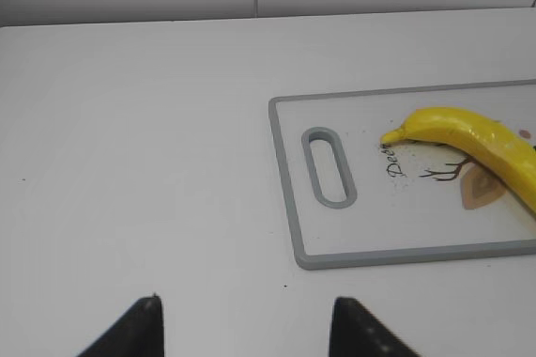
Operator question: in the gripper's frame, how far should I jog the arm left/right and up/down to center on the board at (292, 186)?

0.048 metres to the right; 0.061 metres down.

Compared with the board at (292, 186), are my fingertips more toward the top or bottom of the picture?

Bottom.

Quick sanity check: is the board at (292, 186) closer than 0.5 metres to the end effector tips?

Yes.

